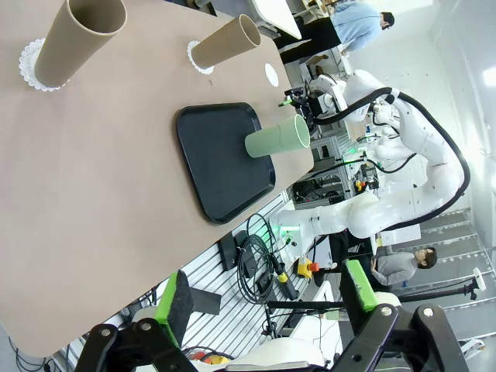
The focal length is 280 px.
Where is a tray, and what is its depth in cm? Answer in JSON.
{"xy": [231, 180], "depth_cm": 67.0}
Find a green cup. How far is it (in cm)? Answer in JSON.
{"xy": [290, 136], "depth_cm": 67.6}
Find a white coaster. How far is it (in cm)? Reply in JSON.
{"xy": [271, 73], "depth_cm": 100.7}
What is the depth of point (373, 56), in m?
4.270
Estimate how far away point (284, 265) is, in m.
1.041
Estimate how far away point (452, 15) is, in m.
2.547
